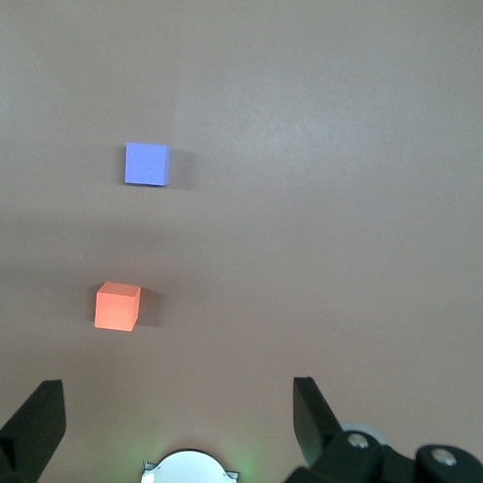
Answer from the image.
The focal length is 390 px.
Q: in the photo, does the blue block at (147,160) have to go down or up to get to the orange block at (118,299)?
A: Down.
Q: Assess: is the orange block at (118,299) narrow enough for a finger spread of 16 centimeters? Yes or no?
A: Yes.
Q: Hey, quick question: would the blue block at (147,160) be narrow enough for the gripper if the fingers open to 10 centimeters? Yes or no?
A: Yes.
